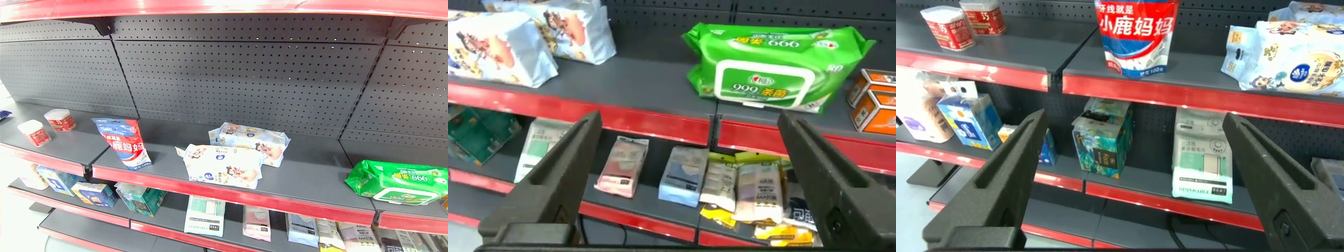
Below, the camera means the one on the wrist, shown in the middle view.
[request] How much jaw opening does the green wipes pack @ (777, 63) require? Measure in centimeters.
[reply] 10.6 centimetres
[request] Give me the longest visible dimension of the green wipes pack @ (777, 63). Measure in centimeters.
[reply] 20.3 centimetres
